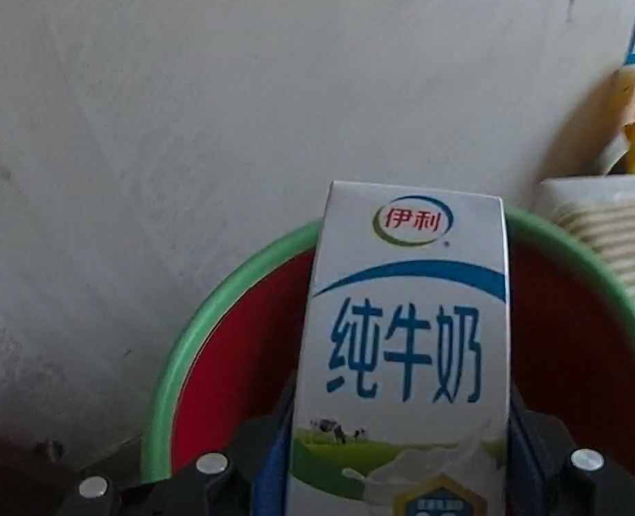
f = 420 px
A string stretched from the point at column 454, row 142 to the point at column 287, row 291 would measure 325 millimetres.
The scene depth at the point at column 58, row 211 is 304 millimetres.
The camera is separated from the point at column 563, row 252 by 191 millimetres.
